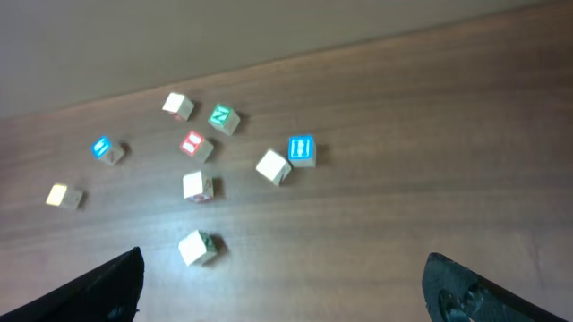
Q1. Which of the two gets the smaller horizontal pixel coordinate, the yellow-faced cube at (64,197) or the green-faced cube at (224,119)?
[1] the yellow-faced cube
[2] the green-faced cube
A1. [1]

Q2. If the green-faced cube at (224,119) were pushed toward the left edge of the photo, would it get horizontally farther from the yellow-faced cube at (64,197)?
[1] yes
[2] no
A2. [2]

